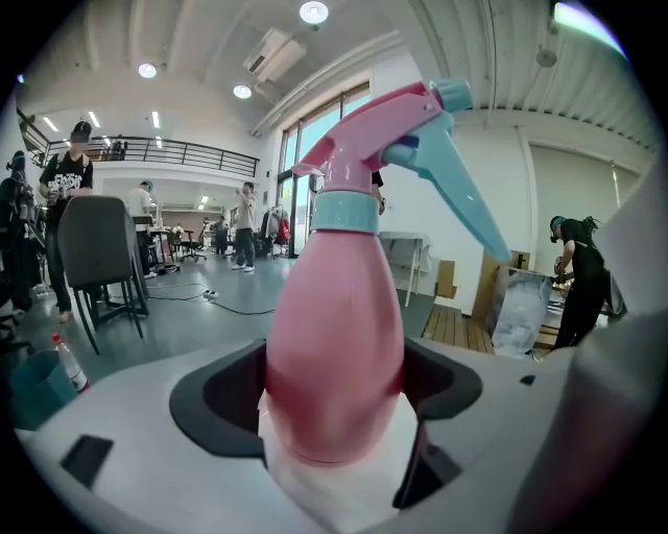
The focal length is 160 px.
In this picture, how far from the camera is the spot at pixel [220, 222]? Roughly is fine.

Approx. 5.0 m

Estimate the distance from the camera to the spot at pixel [406, 191]. Roughly is fine.

Approx. 2.0 m

In this picture, how far from the camera is the spot at pixel [406, 174]? Roughly is fine.

Approx. 2.0 m

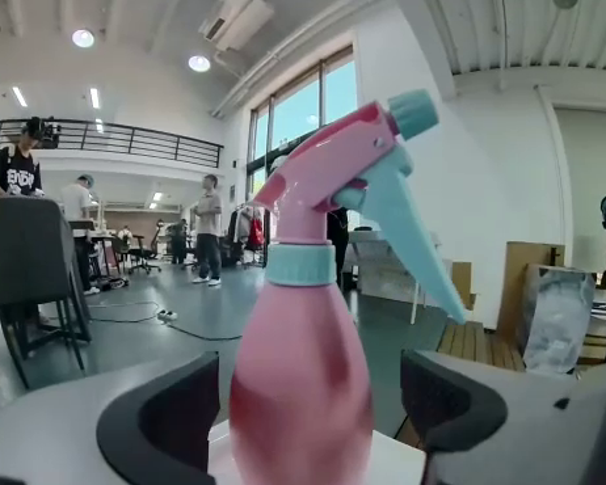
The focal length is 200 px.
In this picture, how far from the camera is the spot at pixel [441, 345]? Roughly is fine.

Approx. 1.1 m

Estimate the distance from the camera to the spot at pixel [252, 154]. Roughly is fine.

Approx. 5.1 m

In this picture, how far from the camera is the spot at pixel [428, 184]? Roughly is fine.

Approx. 1.9 m

